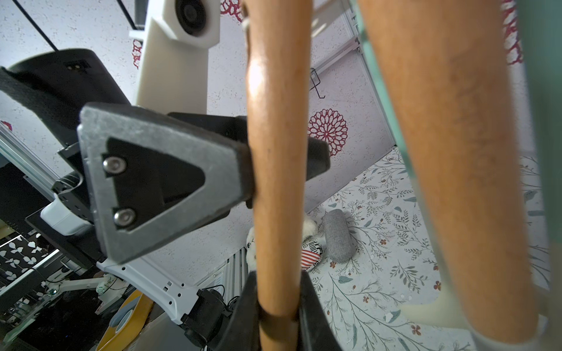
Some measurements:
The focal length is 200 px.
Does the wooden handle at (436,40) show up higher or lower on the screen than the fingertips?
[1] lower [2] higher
2
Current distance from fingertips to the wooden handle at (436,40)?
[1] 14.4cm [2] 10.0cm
2
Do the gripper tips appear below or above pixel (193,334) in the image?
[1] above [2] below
1
